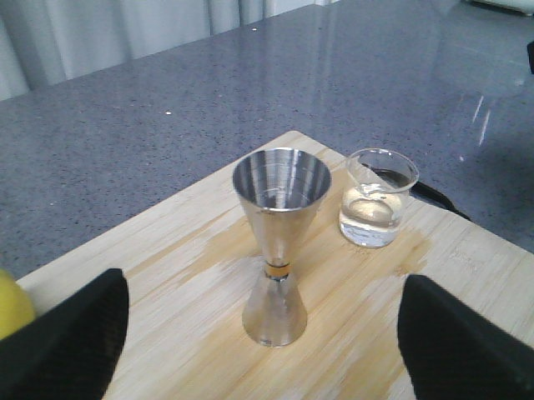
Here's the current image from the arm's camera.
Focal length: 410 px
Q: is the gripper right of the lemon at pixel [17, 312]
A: Yes.
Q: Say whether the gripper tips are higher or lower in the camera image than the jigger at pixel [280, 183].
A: In the camera image, the gripper tips appear lower than the jigger at pixel [280, 183].
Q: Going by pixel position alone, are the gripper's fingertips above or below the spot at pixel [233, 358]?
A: The gripper's fingertips appear above the spot at pixel [233, 358] in the image.
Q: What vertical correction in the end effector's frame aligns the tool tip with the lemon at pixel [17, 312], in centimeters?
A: Move 6.8 centimeters down.
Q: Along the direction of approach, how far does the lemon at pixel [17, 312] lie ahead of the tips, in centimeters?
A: 8.4 centimeters along the approach axis.
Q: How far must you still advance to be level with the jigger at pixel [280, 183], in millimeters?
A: Something like 109 millimeters.
